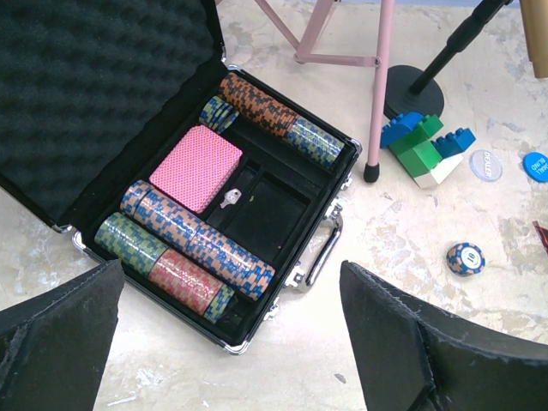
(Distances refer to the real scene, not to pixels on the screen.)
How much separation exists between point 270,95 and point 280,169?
0.327ft

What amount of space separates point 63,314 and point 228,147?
1.195ft

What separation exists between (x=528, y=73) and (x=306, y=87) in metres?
0.419

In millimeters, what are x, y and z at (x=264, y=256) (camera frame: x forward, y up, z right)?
(424, -58, -12)

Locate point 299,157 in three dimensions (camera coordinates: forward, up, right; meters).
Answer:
(0.473, 0.061, 0.032)

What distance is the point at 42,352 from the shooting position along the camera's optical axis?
84 mm

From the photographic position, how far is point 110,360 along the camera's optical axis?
1.169 ft

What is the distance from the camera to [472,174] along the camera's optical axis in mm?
552

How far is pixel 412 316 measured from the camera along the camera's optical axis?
9.0 cm

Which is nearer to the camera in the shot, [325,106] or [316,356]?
[316,356]

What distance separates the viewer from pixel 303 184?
0.463 metres

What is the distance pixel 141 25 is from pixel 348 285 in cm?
33.8

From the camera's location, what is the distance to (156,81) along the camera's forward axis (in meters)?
0.402

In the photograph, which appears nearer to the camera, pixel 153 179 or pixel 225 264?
pixel 225 264

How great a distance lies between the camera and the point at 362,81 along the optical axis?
0.571m

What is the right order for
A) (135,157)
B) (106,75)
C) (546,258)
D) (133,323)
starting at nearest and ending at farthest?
(106,75) → (133,323) → (135,157) → (546,258)

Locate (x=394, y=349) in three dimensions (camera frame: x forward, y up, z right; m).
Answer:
(0.096, -0.037, 0.031)

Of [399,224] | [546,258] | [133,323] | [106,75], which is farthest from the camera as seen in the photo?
[546,258]

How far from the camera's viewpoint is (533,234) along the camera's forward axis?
53.8 cm

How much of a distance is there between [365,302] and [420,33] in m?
0.654

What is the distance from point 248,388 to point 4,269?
0.282 metres

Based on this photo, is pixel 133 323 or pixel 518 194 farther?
pixel 518 194

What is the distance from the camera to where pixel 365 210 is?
1.604 feet
